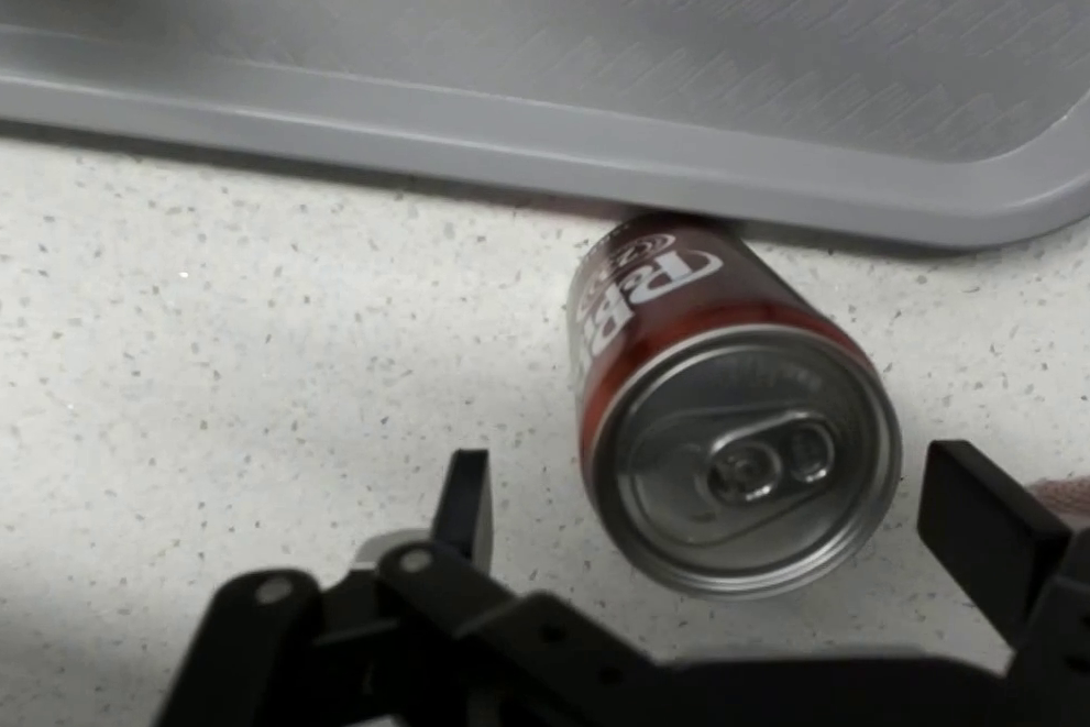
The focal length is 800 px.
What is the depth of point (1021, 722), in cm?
7.4
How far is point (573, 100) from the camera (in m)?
0.21
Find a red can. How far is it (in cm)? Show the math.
Pixel: (737, 414)
Edges: (578, 417), (885, 389)
Size in the image = √((885 − 578)² + (417 − 389)²) = 308 px
True size ≈ 5.2 cm
Depth = focal length × true size / size in the image = 800 × 5.2 / 308 = 13.5 cm
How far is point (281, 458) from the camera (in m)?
0.25
